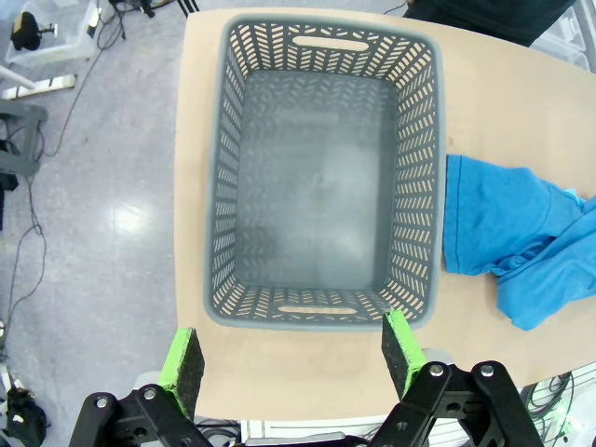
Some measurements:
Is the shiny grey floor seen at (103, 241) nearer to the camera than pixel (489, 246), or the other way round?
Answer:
Pixel (489, 246).
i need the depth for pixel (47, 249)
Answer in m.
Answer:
1.268 m.
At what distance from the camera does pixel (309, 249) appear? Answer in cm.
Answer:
42.4 cm.
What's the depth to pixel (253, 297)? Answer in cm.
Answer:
37.0 cm.
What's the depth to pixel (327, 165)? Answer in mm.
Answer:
419 mm.
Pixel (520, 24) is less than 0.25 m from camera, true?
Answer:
No.
